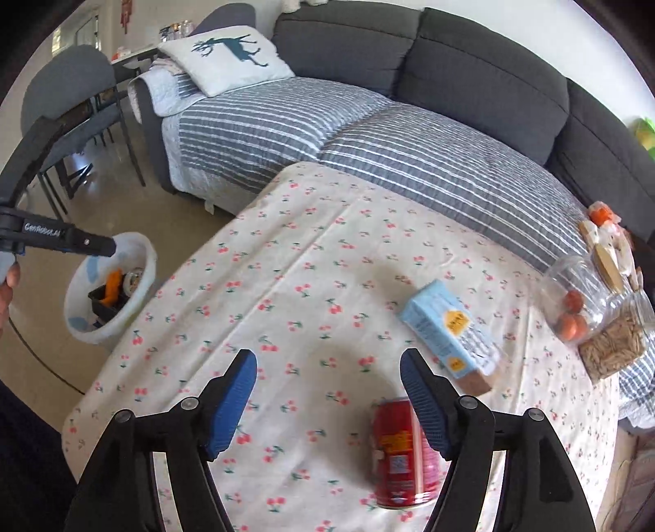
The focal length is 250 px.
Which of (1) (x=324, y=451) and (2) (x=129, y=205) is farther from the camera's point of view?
(2) (x=129, y=205)

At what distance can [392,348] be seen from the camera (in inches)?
9.12

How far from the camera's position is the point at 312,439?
0.179 m

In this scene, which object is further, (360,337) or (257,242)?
(257,242)

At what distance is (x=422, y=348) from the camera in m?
0.235

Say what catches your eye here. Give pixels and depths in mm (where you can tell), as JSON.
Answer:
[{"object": "pale blue carton", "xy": [450, 332], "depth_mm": 205}, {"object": "upright red can", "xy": [399, 450], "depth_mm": 141}, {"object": "dark grey sofa", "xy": [471, 74]}]

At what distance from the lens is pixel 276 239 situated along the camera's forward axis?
295 mm

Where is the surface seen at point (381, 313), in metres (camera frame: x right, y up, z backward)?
(0.053, -0.025, -0.252)

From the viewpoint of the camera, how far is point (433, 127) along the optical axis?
0.497m

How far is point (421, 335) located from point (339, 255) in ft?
0.416

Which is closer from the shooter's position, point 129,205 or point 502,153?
point 502,153

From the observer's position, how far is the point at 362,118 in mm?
526

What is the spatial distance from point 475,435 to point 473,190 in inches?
15.73

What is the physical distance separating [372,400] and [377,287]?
11.9 centimetres

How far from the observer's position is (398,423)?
0.500 ft

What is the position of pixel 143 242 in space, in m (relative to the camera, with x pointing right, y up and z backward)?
(-0.267, 0.066, -0.288)

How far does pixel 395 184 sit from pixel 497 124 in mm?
547

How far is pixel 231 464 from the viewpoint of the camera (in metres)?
0.156
